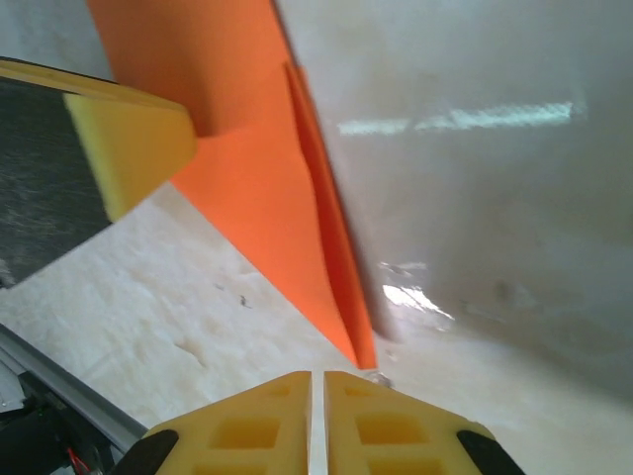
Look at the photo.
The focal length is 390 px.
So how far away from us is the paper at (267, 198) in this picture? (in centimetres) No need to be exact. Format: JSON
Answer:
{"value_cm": 13}
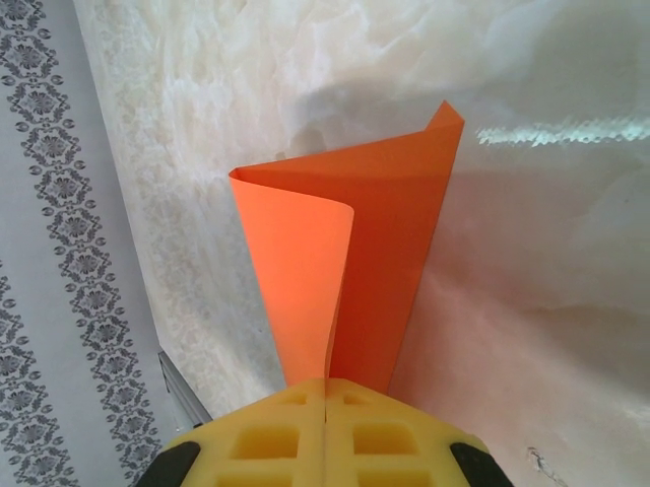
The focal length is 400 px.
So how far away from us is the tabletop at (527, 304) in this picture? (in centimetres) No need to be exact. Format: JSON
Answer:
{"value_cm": 10}
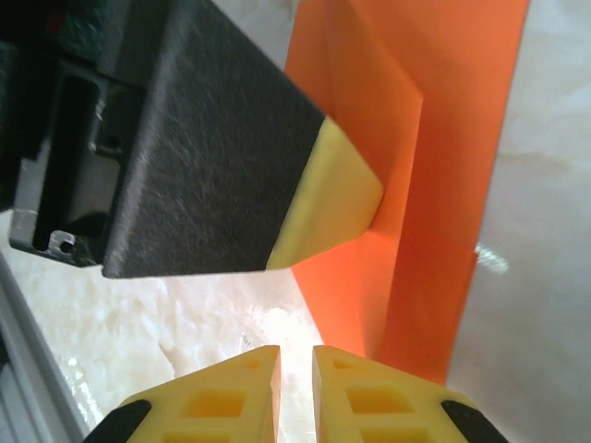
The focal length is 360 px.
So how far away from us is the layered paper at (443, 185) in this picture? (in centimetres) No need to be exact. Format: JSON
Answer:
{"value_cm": 12}
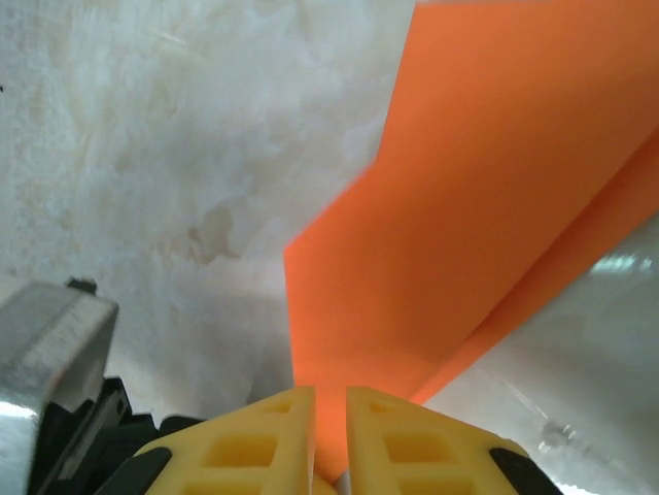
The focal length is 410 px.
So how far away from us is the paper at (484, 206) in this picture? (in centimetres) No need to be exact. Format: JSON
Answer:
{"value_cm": 11}
